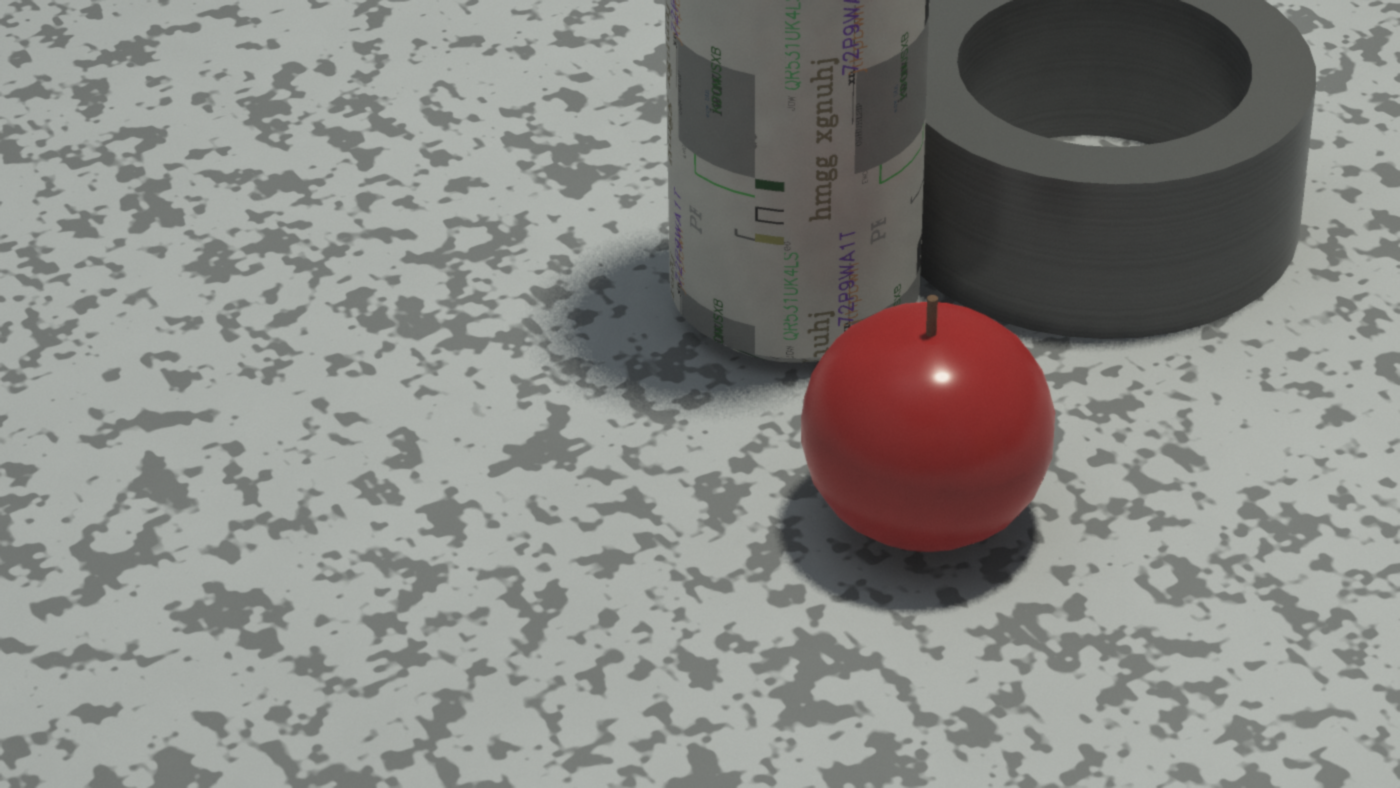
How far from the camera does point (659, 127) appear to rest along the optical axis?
3.338 ft

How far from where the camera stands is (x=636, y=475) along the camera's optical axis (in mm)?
898

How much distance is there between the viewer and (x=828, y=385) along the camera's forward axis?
85.3cm

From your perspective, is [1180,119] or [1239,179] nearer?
[1239,179]

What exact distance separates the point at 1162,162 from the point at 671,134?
4.82 inches

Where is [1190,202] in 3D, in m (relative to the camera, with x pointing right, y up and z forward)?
(0.122, 0.048, 0.917)

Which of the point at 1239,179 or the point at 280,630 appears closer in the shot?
the point at 280,630

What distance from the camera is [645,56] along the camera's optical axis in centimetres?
104.6

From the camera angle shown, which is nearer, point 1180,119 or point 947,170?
point 947,170

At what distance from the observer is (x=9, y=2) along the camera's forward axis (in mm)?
1072

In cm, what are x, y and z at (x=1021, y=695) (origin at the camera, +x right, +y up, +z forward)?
(7.3, -6.8, 83.5)

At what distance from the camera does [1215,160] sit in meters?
0.92

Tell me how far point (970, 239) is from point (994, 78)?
69 millimetres

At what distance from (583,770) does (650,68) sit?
0.932ft

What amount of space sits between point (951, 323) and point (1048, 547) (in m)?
0.06

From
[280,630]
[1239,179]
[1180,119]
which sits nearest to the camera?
[280,630]

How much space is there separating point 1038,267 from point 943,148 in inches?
1.51

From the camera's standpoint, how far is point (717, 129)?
35.05 inches

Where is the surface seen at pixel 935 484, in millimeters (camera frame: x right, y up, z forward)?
(54, -21, 841)

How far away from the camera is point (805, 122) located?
88.1 cm

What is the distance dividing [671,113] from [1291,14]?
0.24 m

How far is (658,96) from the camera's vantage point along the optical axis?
1.03m

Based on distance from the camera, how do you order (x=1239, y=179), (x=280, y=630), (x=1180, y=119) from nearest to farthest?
(x=280, y=630) → (x=1239, y=179) → (x=1180, y=119)
